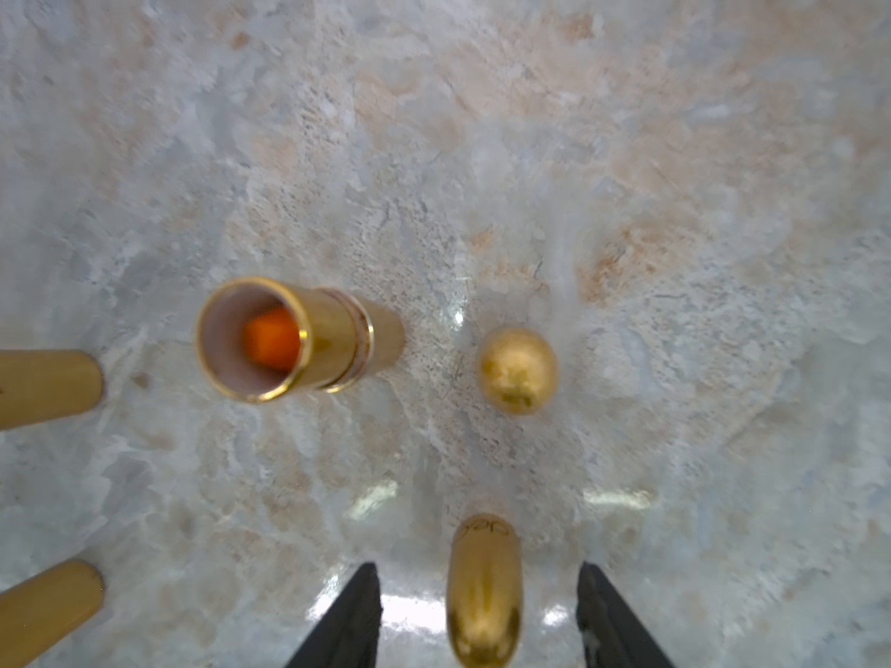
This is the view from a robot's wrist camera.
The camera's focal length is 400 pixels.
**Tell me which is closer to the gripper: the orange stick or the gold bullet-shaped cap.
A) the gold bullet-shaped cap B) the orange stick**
A

